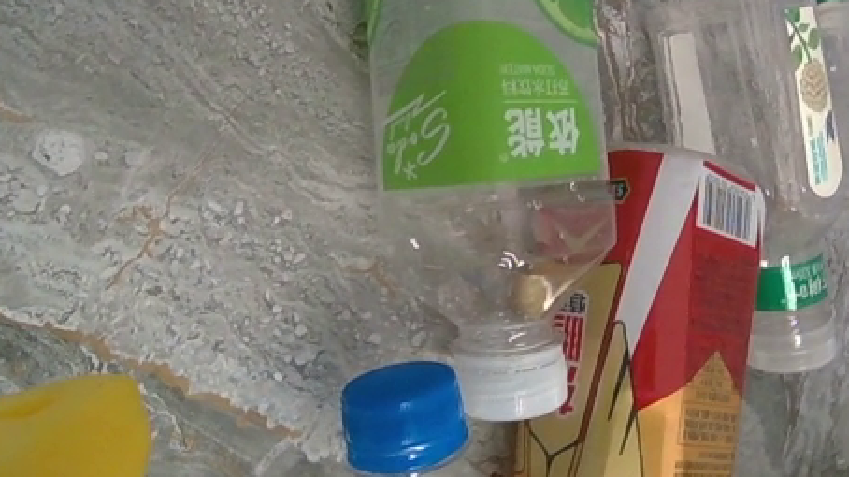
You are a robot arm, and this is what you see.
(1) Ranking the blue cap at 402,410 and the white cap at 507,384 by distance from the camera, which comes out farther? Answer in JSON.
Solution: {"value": "white cap"}
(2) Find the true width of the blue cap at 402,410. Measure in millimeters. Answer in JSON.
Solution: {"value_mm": 28}
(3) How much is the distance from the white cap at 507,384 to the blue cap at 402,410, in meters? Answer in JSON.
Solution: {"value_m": 0.038}
